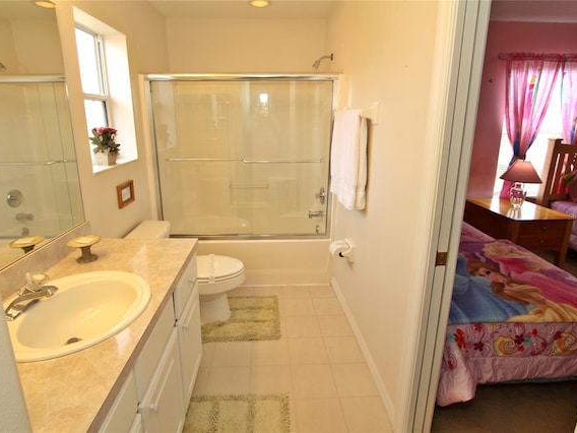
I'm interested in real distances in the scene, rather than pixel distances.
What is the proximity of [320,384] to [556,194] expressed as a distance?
3600mm

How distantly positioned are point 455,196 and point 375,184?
0.72 meters

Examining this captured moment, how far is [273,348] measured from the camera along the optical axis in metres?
2.35

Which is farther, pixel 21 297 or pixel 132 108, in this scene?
pixel 132 108

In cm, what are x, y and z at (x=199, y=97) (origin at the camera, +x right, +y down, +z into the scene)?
(-76, -102, 310)

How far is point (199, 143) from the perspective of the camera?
324 centimetres

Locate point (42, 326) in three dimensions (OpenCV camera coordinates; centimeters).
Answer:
(-84, 37, 122)

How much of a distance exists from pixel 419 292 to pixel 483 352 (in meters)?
0.68

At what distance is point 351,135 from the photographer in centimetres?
222

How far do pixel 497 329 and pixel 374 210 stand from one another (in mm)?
850

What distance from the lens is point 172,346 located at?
1467mm

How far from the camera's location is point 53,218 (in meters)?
1.60

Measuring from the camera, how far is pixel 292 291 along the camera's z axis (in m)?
3.12

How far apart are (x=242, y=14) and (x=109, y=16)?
4.80ft

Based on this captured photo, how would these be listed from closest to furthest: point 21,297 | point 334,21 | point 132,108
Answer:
point 21,297 → point 132,108 → point 334,21

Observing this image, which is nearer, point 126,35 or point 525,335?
point 525,335

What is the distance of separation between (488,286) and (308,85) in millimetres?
2018

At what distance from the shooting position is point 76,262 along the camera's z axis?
158 cm

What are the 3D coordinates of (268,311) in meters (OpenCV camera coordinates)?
(-0.15, 0.72, 2.77)

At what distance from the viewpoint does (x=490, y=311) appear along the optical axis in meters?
1.88

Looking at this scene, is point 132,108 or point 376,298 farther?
point 132,108

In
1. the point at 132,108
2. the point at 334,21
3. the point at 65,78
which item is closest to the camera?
the point at 65,78

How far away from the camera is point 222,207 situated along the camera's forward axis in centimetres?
339
